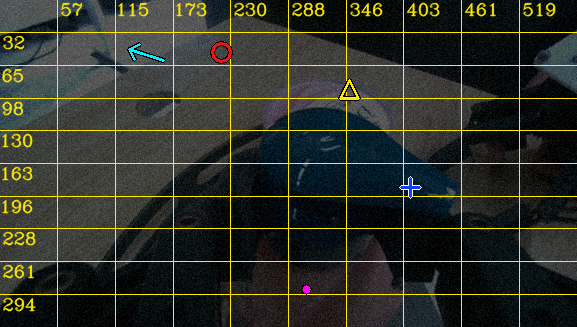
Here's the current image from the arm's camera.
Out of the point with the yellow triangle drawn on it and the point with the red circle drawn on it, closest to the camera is the point with the yellow triangle drawn on it.
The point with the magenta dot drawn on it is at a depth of 9.8 centimeters.
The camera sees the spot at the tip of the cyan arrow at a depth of 159.8 centimeters.
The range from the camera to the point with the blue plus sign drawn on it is 7.4 centimeters.
